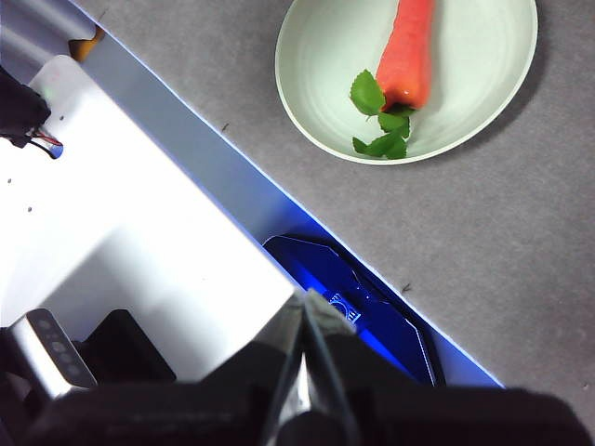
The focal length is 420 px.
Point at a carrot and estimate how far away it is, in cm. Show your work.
Position in the image: (403, 74)
Opposite edges: (382, 54), (429, 56)
Span in the image = sqrt((429 - 382)^2 + (56 - 54)^2) = 47 px
Real span ≈ 3.6 cm
Depth = focal length * real span / span in the image = 420 * 3.6 / 47 = 32.2 cm
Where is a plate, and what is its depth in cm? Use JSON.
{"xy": [484, 39], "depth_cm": 32.6}
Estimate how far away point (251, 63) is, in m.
0.40
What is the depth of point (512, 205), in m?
0.30
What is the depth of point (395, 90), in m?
0.31
